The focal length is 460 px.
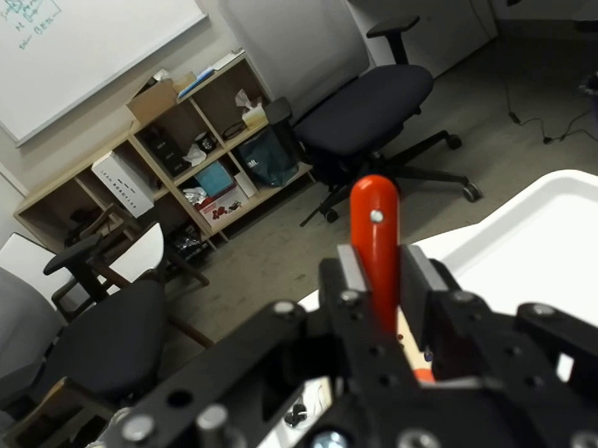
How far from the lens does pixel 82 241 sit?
5.582 ft

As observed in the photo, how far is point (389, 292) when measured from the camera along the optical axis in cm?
16.2

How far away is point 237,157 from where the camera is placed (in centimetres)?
283.4

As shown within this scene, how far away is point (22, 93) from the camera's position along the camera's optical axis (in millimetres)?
2591

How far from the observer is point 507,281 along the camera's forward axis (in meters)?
0.499

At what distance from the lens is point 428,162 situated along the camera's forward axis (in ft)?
8.129

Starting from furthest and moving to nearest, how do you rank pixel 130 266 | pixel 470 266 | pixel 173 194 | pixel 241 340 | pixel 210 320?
pixel 173 194 → pixel 210 320 → pixel 130 266 → pixel 470 266 → pixel 241 340

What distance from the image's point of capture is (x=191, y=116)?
9.026 feet

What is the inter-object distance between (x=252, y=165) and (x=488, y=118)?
1359 millimetres

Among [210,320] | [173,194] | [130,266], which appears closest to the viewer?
[130,266]

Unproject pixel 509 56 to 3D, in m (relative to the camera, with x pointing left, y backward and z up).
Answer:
(-1.337, -2.934, 1.065)

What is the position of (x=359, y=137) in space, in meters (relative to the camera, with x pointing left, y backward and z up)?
(-0.238, -1.822, 0.346)

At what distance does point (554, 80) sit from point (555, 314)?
2762 millimetres

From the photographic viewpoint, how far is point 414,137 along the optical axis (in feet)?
9.108

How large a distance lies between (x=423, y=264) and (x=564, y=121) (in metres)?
2.361

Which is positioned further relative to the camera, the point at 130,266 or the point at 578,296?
the point at 130,266

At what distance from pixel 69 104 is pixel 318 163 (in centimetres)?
155.5

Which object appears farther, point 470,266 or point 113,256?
point 113,256

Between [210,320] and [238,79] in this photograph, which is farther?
[238,79]

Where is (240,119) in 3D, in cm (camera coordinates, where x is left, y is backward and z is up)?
(35.9, -280.9, 64.3)

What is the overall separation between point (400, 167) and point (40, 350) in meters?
1.729

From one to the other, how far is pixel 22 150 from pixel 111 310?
168.1 cm

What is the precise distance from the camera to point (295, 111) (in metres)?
2.145
